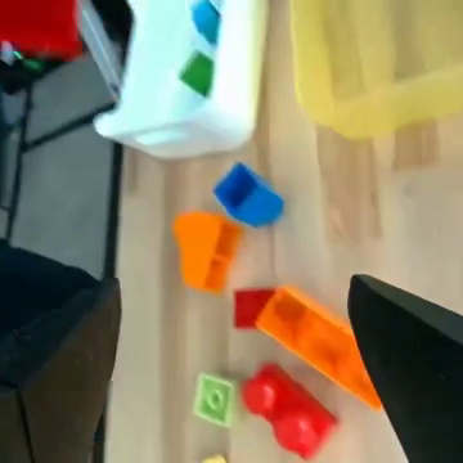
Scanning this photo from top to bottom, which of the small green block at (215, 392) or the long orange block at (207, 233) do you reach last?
the small green block
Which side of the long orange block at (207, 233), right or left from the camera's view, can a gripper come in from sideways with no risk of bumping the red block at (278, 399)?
left
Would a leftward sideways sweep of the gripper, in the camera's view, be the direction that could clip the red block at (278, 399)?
no
